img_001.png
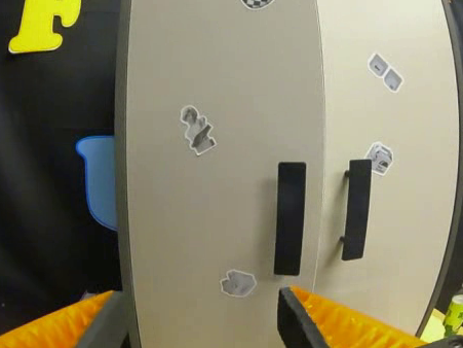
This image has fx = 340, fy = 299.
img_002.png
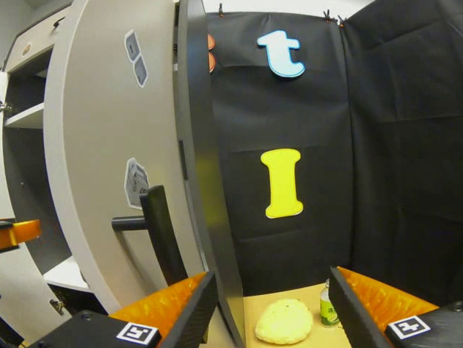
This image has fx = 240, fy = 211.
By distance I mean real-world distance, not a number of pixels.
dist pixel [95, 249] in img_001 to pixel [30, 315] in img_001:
405 mm.
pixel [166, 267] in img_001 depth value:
431 mm.
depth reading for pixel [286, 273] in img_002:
1056 mm.
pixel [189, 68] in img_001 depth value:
376 mm.
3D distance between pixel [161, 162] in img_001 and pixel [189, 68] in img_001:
137 mm.
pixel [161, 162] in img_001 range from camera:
408 mm.
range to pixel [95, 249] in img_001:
944 mm.
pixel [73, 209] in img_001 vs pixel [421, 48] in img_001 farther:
Pixel [73, 209] in img_001.
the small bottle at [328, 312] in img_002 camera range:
529 mm.
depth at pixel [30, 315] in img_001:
891 mm.
